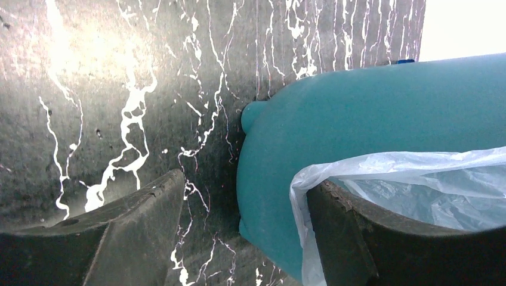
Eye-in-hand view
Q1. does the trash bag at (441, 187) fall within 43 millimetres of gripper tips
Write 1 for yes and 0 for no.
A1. 0

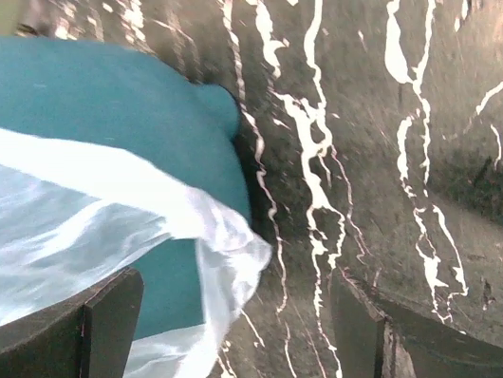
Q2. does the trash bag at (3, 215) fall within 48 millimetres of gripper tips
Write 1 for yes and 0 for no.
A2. 0

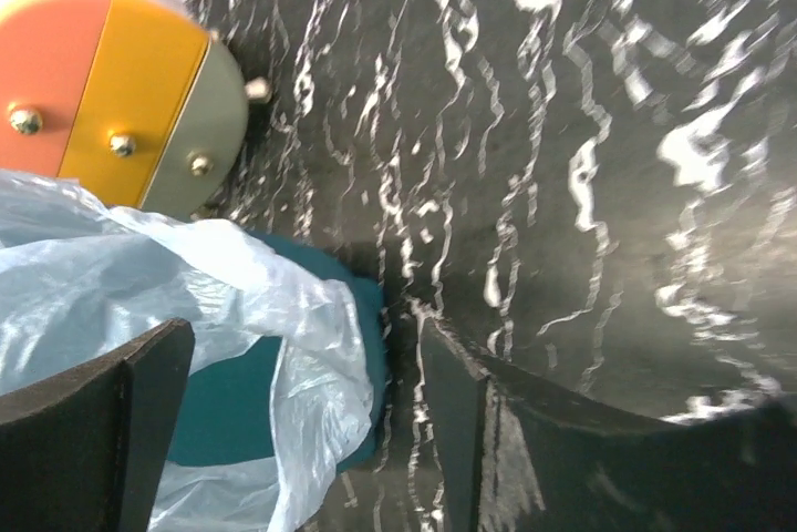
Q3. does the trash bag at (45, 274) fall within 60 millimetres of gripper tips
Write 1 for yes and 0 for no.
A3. 0

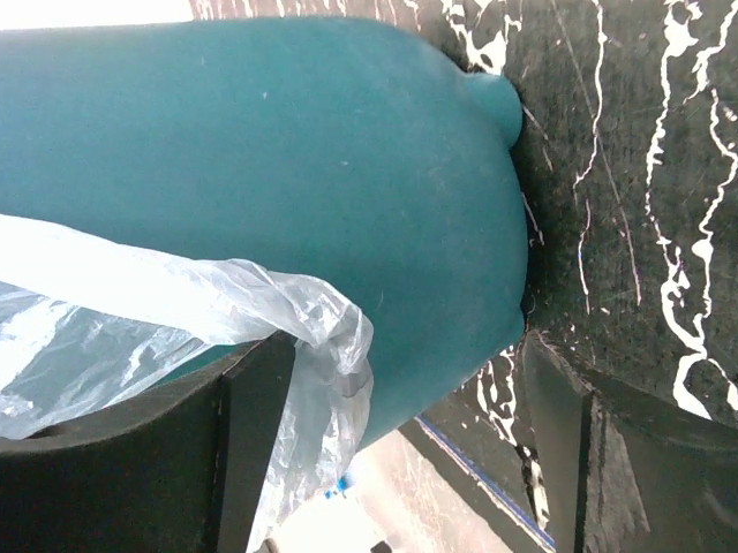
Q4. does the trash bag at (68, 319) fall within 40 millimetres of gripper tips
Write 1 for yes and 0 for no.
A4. 0

